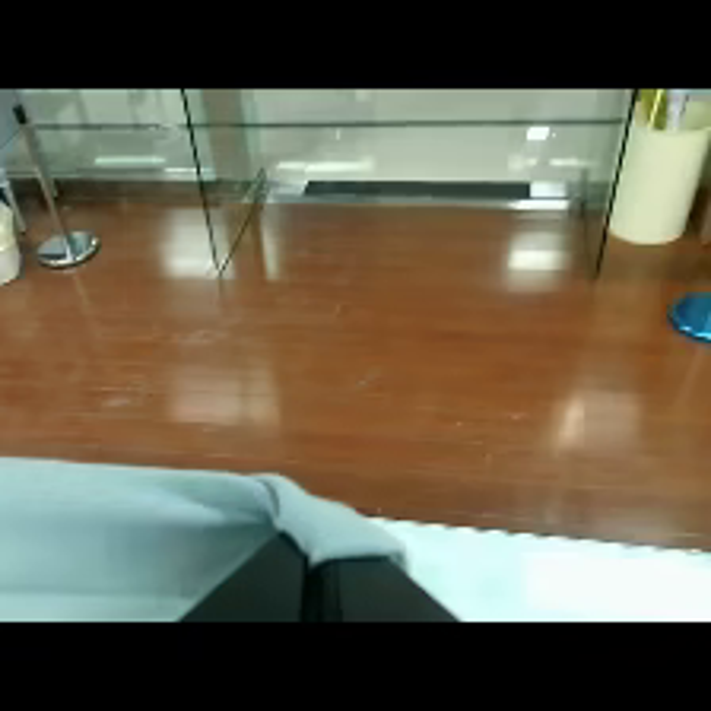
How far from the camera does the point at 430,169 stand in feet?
4.324
